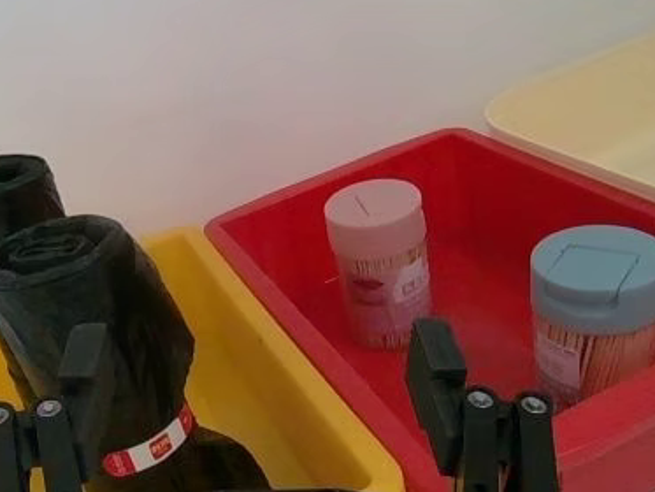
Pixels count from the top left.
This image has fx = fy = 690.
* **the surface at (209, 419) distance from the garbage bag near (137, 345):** 189 millimeters.
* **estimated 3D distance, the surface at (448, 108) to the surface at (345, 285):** 217 millimeters.
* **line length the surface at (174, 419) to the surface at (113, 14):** 267 millimeters.
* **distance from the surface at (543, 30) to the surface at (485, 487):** 505 millimeters.
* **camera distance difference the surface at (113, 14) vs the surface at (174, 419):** 170 millimeters.
